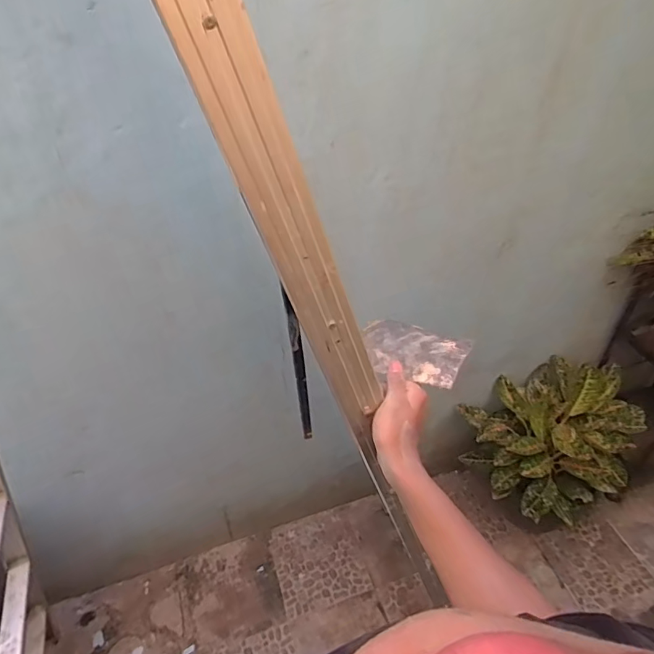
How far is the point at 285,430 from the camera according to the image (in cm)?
140.3

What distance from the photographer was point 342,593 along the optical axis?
1.640 meters

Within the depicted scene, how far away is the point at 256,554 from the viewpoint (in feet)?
5.768

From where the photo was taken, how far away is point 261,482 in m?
1.544

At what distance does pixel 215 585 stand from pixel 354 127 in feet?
5.012

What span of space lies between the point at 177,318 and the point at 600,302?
125.8 centimetres

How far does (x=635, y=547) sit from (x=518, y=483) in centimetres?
67.1

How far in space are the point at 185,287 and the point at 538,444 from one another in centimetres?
119.5

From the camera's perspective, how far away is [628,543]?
1.773 meters

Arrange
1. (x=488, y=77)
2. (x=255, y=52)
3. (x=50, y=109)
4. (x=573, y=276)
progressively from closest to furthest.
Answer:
1. (x=255, y=52)
2. (x=50, y=109)
3. (x=488, y=77)
4. (x=573, y=276)

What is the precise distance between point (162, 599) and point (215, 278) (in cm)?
124.0

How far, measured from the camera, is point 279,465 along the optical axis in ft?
4.924

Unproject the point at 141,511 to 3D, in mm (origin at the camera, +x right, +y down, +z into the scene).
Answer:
(-575, 571, 1505)

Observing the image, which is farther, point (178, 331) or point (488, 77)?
point (178, 331)

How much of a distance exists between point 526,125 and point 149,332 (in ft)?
3.032

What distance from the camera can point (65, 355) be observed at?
1033 mm

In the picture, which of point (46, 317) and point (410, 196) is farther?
point (410, 196)

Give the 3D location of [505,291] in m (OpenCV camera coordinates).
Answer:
(0.512, -0.102, 1.391)

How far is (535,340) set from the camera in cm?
157.5

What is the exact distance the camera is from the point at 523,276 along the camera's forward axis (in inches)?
53.98

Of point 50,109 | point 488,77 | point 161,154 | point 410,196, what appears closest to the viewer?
point 50,109

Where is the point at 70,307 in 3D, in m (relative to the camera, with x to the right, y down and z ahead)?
(-0.510, -0.039, 0.966)

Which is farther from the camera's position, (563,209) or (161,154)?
(563,209)
